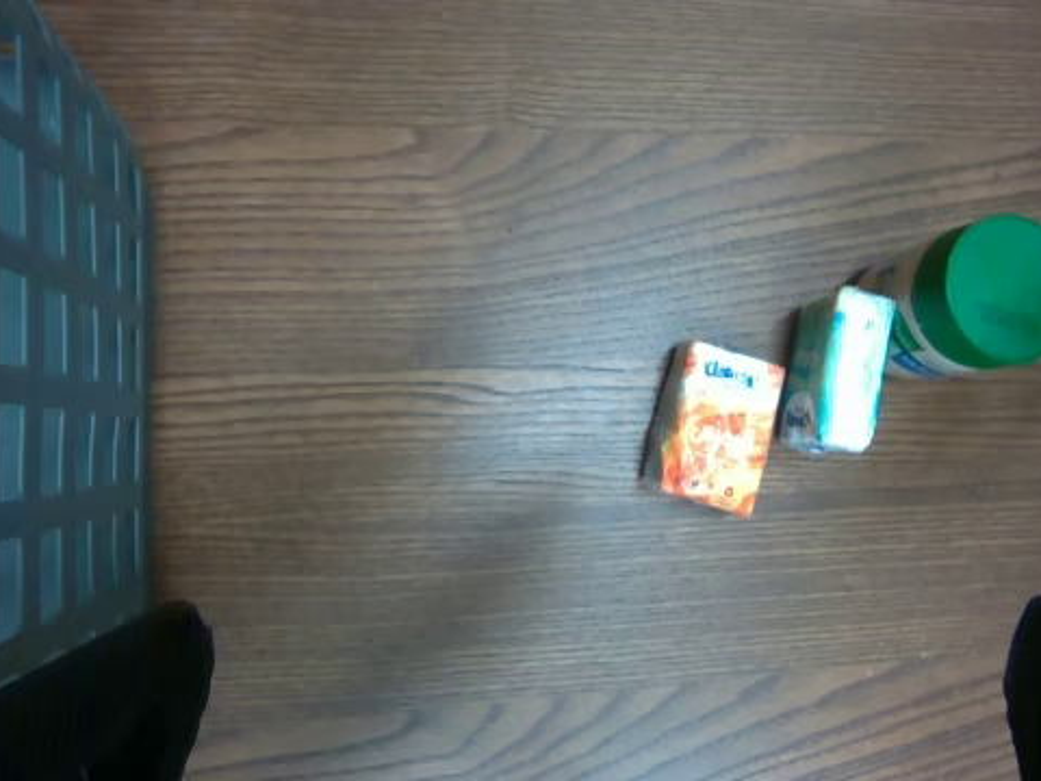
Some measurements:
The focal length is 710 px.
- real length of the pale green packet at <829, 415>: 0.076m
